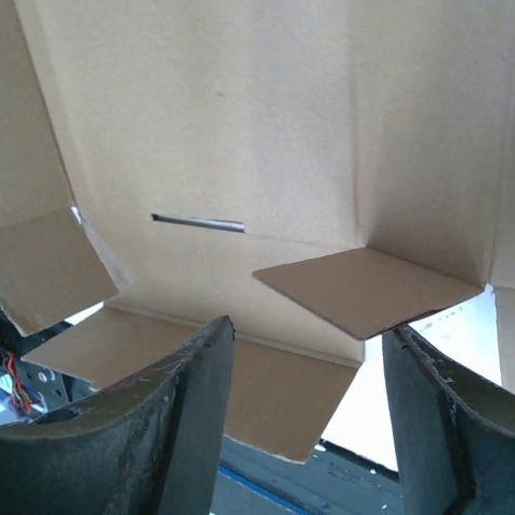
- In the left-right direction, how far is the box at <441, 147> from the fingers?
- 4.8 cm to the right
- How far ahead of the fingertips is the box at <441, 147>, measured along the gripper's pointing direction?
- approx. 5.8 cm
